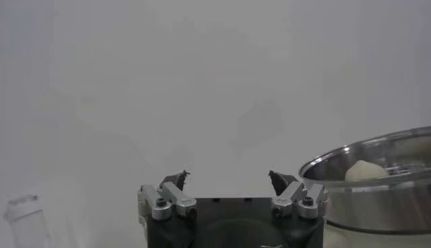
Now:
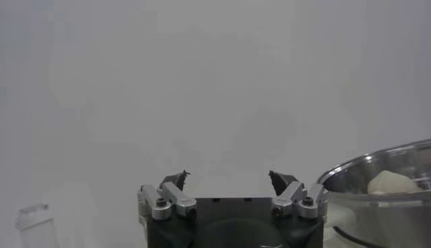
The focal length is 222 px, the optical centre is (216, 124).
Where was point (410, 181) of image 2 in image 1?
[383, 170]
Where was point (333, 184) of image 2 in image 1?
[313, 173]
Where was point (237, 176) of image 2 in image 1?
[225, 167]
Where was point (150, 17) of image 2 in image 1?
[139, 9]
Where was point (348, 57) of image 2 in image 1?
[332, 53]
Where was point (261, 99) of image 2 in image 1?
[249, 93]
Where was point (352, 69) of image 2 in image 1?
[335, 65]
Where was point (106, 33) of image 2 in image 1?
[95, 24]
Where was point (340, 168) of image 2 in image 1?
[320, 158]
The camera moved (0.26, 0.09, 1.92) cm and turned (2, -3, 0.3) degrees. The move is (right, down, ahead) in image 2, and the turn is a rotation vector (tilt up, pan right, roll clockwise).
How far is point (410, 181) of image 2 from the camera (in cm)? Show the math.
Match in image 1: (383, 170)
Lens distortion: small
With the camera's turn undone = (383, 170) rotated by (-2, 3, -0.3) degrees = (404, 179)
Parallax in x = 404 - 410 = -6 px, too small to triangulate
Estimated depth ≈ 39.6 cm
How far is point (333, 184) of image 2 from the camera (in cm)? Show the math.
Match in image 1: (313, 173)
Lens distortion: small
With the camera's turn undone = (313, 173) rotated by (-2, 3, -0.3) degrees = (328, 182)
Parallax in x = 328 - 333 = -5 px, too small to triangulate
Estimated depth ≈ 44.0 cm
